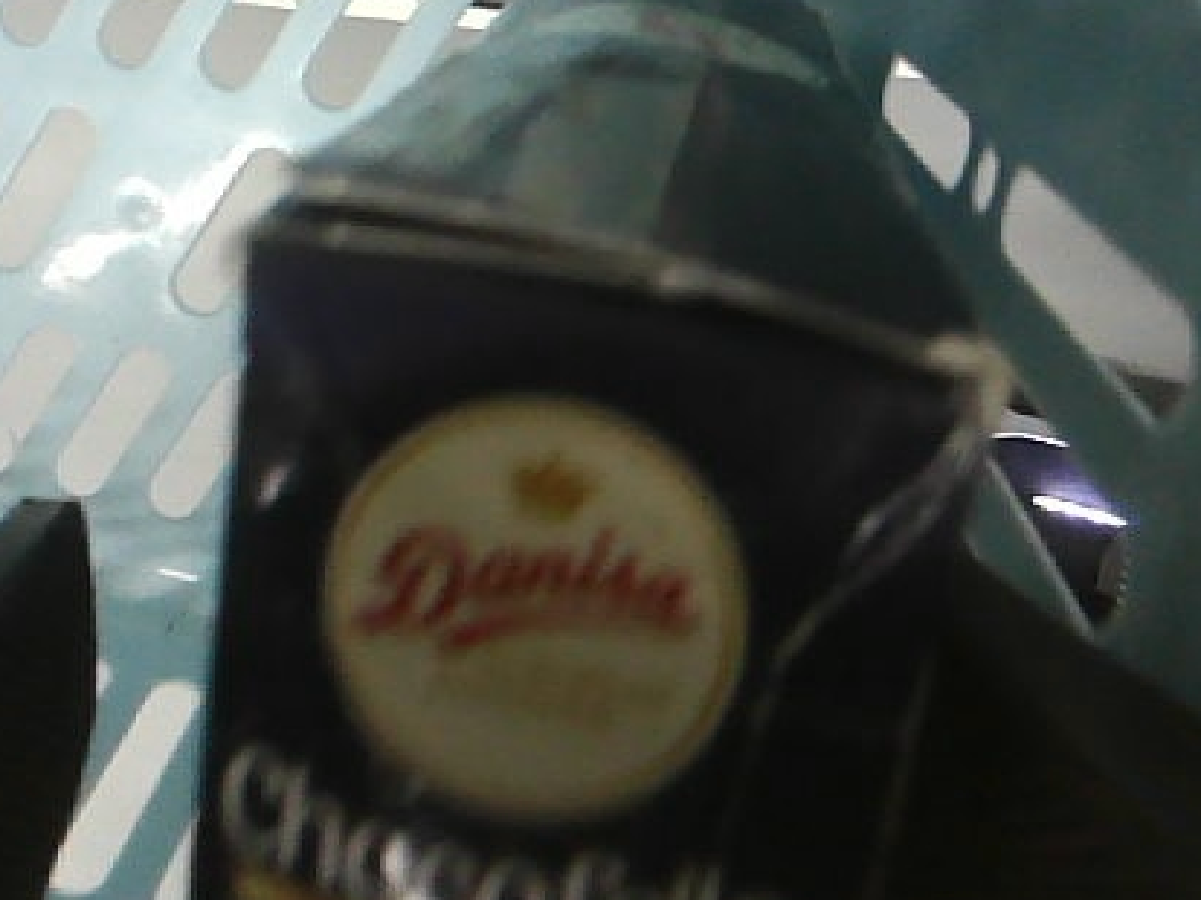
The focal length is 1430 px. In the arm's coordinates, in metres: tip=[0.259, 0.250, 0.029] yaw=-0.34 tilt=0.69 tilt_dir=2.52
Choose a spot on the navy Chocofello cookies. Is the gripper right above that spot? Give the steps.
Navy Chocofello cookies: pixel (532, 608)
Where the gripper would land: (438, 595)
Gap right in the image: about 0.029 m
Gap up in the image: about 0.018 m
Image right, in the arm's axes = (cos(yaw), sin(yaw)) = (cos(-0.34), sin(-0.34)) = (0.943, -0.333)
Image up, in the arm's axes = (-sin(yaw), cos(yaw)) = (0.333, 0.943)
Move = gap right * image right + gap up * image up = 0.029 * (0.943, -0.333) + 0.018 * (0.333, 0.943) = (0.033, 0.007) m
Goal = tip + move = (0.259, 0.250) + (0.033, 0.007) = (0.292, 0.257) m
Length of the move = sqrt(0.033^2 + 0.007^2) = 0.034 m
Lined up (within 0.02 m)? 0.034 >= 0.02, so no
